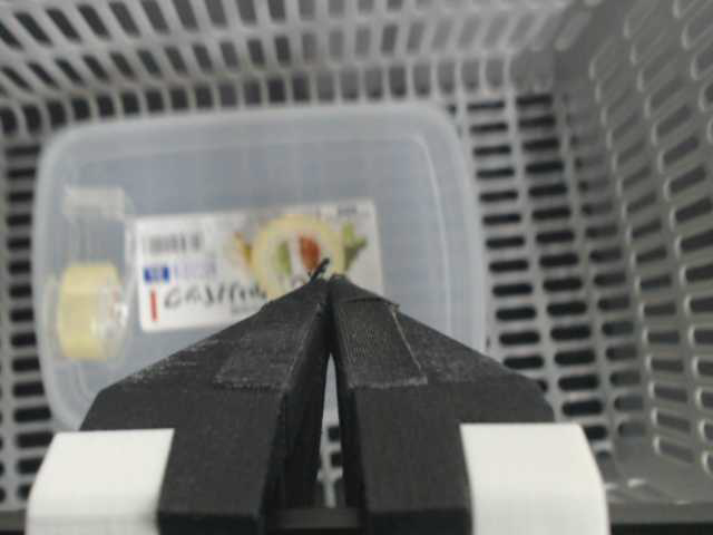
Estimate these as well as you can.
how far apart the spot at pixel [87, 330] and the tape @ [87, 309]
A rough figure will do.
1 centimeter.
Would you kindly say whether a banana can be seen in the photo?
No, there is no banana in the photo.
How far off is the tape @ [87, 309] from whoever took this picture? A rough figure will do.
30 centimeters.
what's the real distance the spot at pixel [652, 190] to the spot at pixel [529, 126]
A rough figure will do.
10 centimeters.
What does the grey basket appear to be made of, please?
Plastic
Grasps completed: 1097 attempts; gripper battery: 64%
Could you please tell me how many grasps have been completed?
1097 attempts
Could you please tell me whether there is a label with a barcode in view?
Yes, there is.
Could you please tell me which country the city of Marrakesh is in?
Marrakesh is in Morocco.
